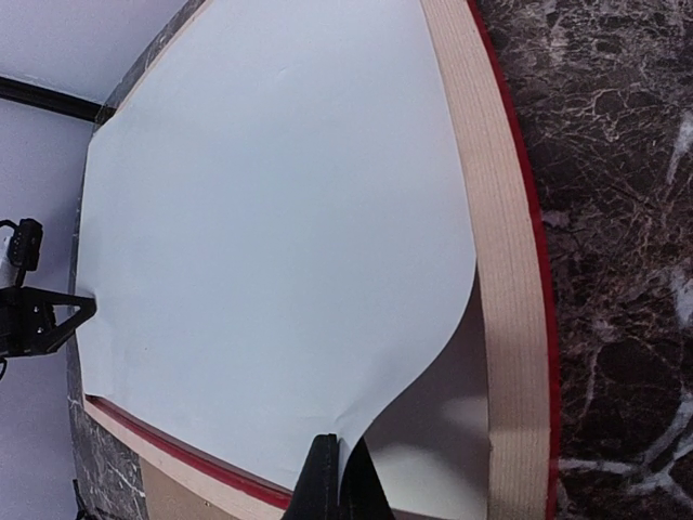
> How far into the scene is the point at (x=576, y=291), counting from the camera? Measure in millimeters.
I'd estimate 85 mm.
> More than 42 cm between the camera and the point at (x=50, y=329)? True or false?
False
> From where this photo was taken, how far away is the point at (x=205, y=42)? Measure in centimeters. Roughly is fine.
The camera is 23 cm from the point at (x=205, y=42).
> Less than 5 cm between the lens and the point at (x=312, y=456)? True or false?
False
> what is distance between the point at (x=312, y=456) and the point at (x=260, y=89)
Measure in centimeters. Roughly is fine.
I'd say 17 cm.
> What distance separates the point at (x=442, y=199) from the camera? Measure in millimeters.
About 104 mm from the camera.
